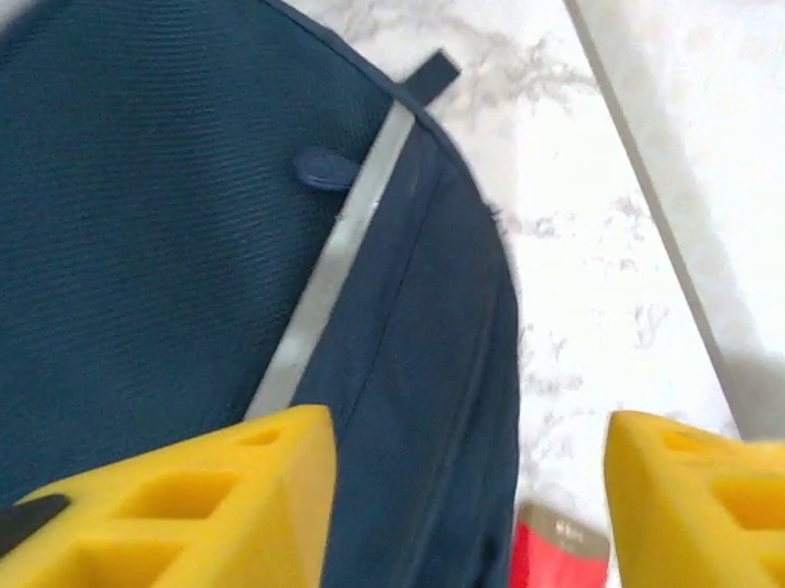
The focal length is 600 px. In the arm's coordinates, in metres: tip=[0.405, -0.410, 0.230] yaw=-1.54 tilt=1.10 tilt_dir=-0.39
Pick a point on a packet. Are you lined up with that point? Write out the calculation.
Packet: pixel (558, 575)
Where the gripper would land, going straight down: (160, 489)
Offset right in the image: about 0.227 m
Offset up in the image: about -0.037 m
Image right, in the arm's axes = (cos(yaw), sin(yaw)) = (cos(-1.54), sin(-1.54)) = (0.031, -1.000)
Image up, in the arm's axes = (-sin(yaw), cos(yaw)) = (1.000, 0.031)
Move = offset right * image right + offset up * image up = 0.227 * (0.031, -1.000) + (-0.037) * (1.000, 0.031) = (-0.030, -0.228) m
Goal = tip + move = (0.405, -0.410) + (-0.030, -0.228) = (0.375, -0.638) m
Length of the move = sqrt((-0.030)^2 + (-0.228)^2) = 0.230 m
Lined up (within 0.02 m)? 0.230 >= 0.02, so no
